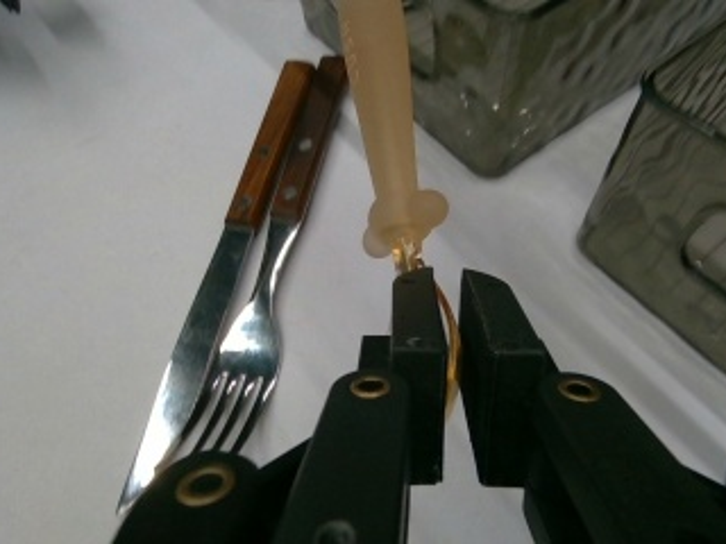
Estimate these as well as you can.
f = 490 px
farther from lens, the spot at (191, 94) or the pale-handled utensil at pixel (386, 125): The spot at (191, 94).
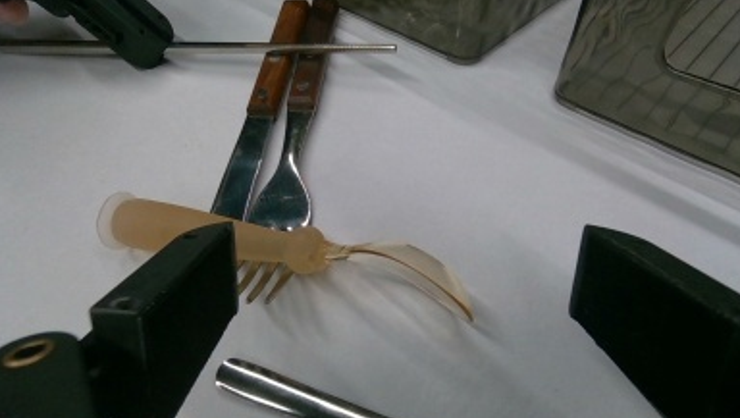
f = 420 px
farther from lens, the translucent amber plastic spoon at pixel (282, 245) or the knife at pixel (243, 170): The knife.
